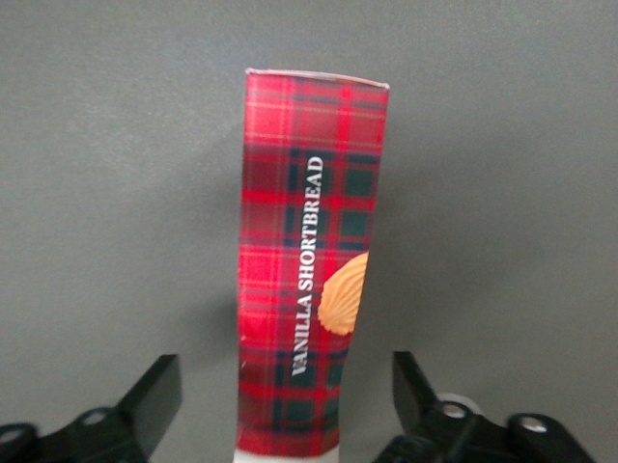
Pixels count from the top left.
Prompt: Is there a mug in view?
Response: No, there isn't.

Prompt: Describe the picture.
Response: A red tartan box labelled vanilla shortbread stands out against a plain grey surface, with two black gripper fingers at the bottom corners.

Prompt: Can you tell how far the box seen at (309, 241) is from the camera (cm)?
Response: ~11.6 centimetres.

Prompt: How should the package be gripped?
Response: Grip it gently by its sides so that the carton isn't crushed and the contents don't break.

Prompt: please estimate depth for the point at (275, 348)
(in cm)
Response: ~12.0 centimetres.

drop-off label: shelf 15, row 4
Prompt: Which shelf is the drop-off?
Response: Shelf 15

